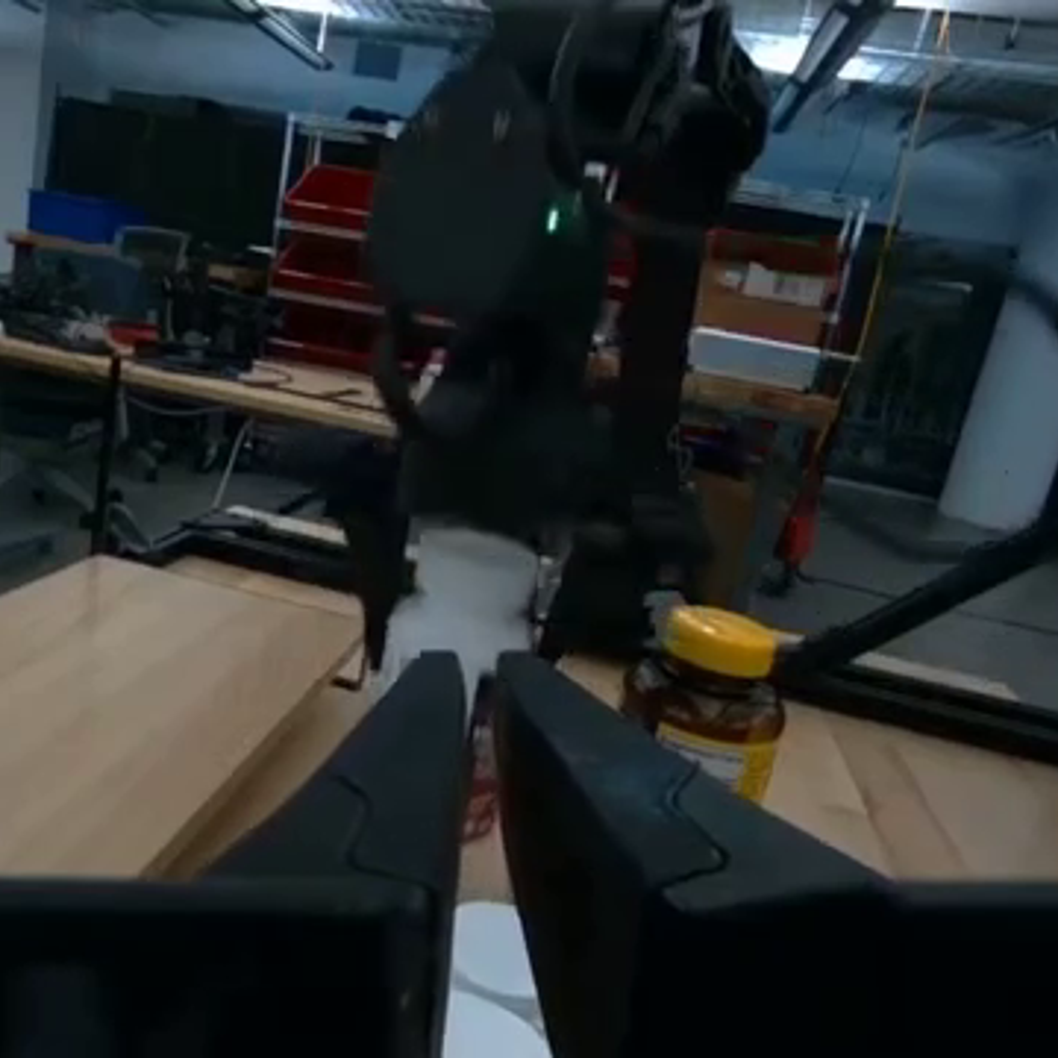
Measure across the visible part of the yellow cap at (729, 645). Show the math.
Actual span ≈ 4.5 cm
Edge pixels: (668, 625), (771, 659)
Span in pixels = √((771 - 668)² + (659 - 625)²) = 108 px
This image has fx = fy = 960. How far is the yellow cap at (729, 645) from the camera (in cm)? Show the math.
Depth = focal length · actual span / span in pixels = 960 · 4.5 / 108 = 40.0 cm
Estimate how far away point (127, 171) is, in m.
4.27
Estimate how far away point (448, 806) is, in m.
0.07
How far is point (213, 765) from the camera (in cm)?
41.2
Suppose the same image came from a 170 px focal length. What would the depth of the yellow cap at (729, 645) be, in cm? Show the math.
Depth = focal length · actual span / span in pixels = 170 · 4.5 / 108 = 7.1 cm
